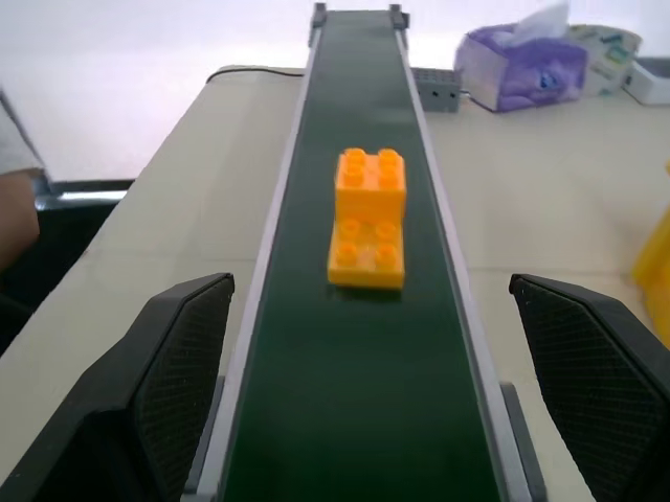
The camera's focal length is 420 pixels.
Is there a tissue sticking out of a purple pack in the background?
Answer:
Yes, there is
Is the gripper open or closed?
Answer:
The gripper is open.
Figure out whether point (668, 81) or the block at pixel (367, 218) is nearer the camera.
Answer:
That's the block at pixel (367, 218).
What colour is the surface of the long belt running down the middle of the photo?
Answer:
Dark green
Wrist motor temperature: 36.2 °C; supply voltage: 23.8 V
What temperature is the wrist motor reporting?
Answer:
The wrist motor is reporting 36.2 °C.
